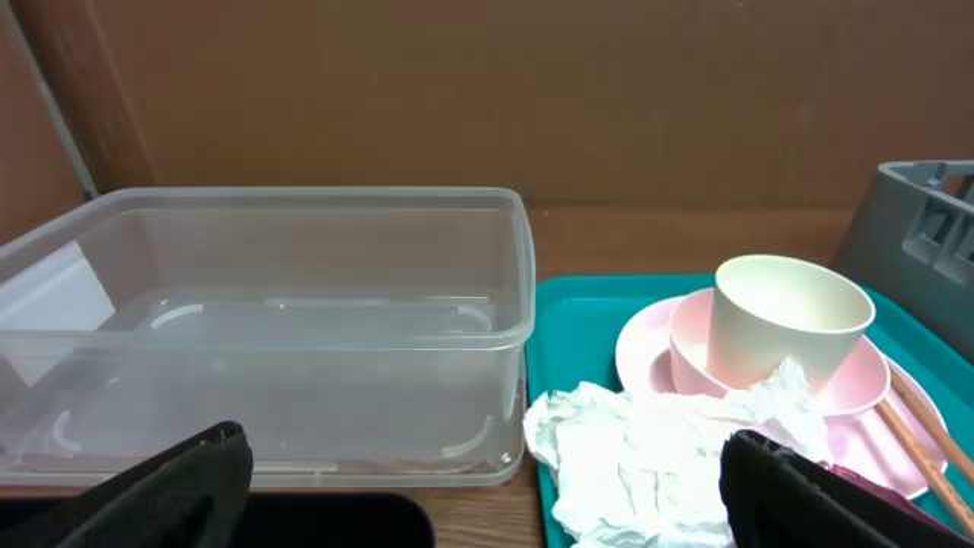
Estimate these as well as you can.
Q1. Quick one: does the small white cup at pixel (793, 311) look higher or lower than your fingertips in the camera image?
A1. higher

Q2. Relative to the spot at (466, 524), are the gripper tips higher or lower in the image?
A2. higher

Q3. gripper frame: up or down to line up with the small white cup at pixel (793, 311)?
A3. down

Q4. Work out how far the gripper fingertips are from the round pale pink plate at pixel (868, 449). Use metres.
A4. 0.296 meters

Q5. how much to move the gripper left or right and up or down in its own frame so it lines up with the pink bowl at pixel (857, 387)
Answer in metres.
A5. 0.217 meters right; 0.113 meters down

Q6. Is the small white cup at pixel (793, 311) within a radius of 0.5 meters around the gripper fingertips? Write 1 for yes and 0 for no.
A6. 1

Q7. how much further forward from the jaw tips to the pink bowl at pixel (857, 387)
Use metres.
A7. 0.159 meters

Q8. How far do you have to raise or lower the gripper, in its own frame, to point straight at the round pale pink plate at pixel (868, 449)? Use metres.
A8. 0.142 meters down

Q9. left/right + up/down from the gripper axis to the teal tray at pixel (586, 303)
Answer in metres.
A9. 0.084 meters right; 0.136 meters down

